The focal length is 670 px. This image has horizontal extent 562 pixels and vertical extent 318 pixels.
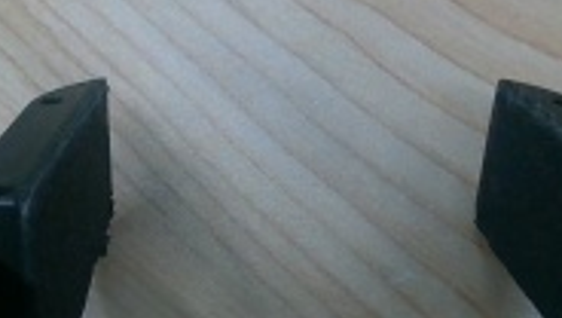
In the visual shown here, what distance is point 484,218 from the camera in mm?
110

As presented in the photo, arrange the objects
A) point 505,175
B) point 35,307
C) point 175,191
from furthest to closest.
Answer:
point 175,191, point 505,175, point 35,307

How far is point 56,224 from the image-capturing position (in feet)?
0.235

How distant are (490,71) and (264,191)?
0.048m

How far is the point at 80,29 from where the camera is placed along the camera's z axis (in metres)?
0.125

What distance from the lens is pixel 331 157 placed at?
11.6 centimetres

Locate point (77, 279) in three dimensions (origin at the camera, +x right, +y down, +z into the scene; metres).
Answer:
(-0.025, 0.015, 0.080)

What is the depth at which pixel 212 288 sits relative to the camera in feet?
0.346

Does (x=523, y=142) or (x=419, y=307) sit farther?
(x=419, y=307)

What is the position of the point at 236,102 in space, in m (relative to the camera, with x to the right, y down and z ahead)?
(-0.008, -0.010, 0.120)

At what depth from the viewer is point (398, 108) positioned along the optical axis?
0.393 ft

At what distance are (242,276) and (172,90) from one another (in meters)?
0.037

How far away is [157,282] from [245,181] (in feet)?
0.072

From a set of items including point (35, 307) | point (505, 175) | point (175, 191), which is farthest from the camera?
point (175, 191)

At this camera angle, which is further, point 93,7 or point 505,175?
point 93,7

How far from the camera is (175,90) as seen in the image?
120 mm

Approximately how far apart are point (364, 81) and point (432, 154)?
18 millimetres

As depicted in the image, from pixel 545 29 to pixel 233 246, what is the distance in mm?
72

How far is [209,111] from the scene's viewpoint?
11.9 cm

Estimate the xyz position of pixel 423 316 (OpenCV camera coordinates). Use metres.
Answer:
(0.021, 0.024, 0.105)

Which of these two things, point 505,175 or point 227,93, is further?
point 227,93

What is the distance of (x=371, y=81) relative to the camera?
0.401ft
